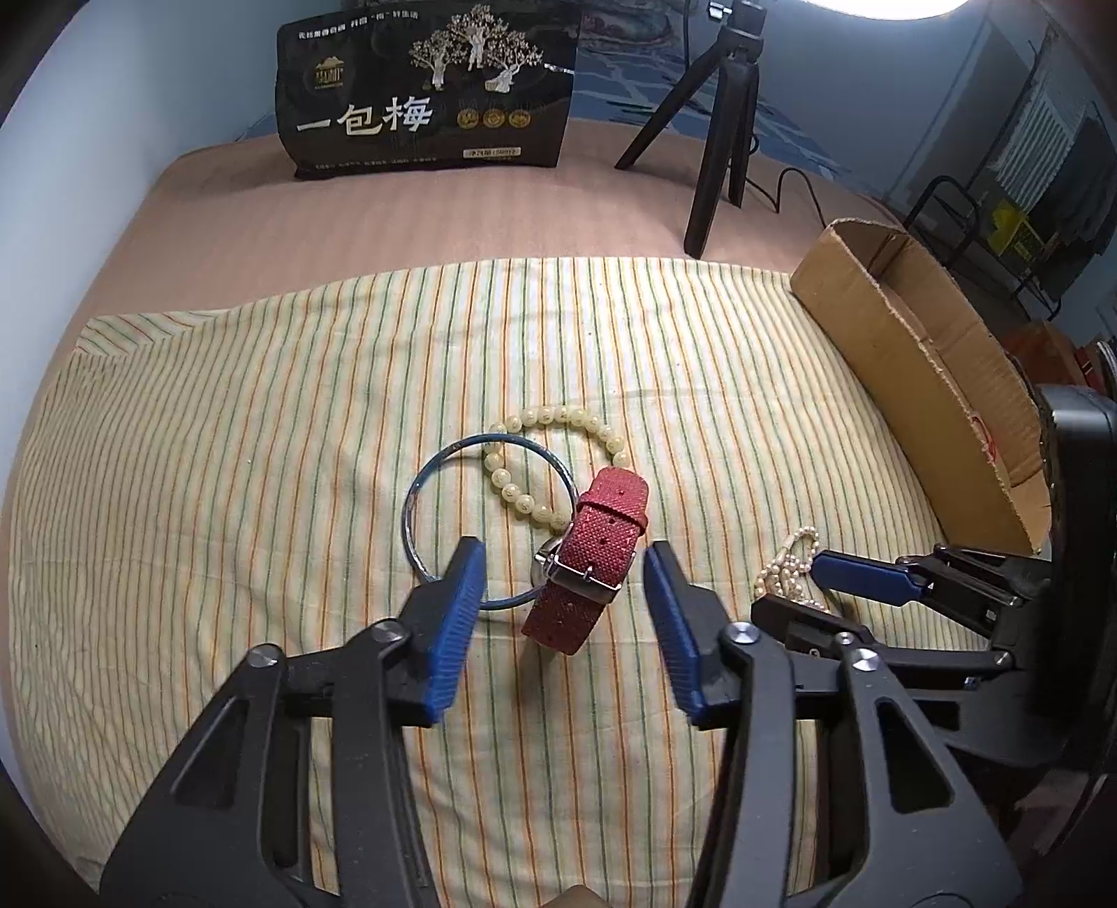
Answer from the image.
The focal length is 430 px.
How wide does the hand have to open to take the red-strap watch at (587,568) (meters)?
Something like 0.020 meters.
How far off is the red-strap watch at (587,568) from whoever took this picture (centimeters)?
Close to 11.3 centimeters.
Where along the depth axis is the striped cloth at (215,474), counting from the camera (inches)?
6.0 inches from the camera.
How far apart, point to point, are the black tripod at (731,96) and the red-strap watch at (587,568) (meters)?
Roughly 0.303 meters.
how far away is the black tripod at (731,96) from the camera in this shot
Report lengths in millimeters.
204 millimeters from the camera.
